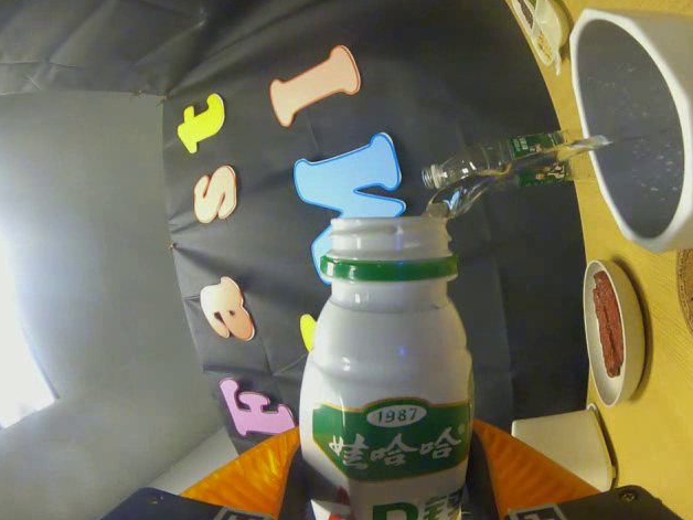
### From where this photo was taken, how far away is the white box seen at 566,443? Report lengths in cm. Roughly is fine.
The estimated depth of the white box seen at 566,443 from the camera is 36 cm.

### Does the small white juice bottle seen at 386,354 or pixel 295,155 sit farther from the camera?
Between pixel 295,155 and the small white juice bottle seen at 386,354, the one that lies farther from the camera is pixel 295,155.

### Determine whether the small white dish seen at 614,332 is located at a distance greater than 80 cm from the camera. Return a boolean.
False

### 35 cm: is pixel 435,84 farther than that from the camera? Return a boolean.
True

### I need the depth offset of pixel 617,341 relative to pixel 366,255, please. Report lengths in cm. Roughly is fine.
The front-to-back separation from pixel 366,255 back to pixel 617,341 is 20 cm.

